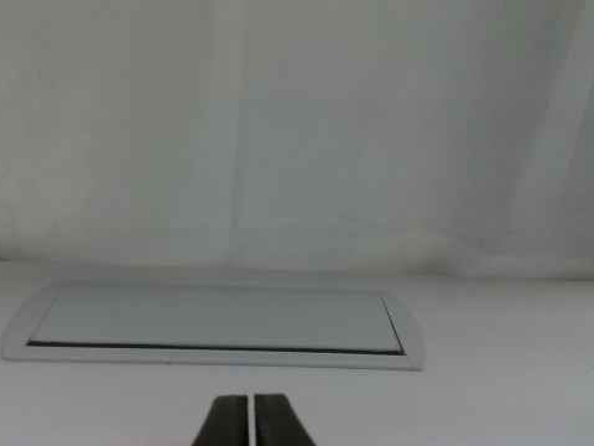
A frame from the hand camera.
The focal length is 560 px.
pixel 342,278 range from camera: 0.570 metres
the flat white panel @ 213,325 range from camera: 0.473 metres
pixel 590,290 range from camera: 0.570 metres
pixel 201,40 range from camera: 0.478 metres
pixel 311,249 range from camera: 0.574 metres
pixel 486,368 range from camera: 0.450 metres
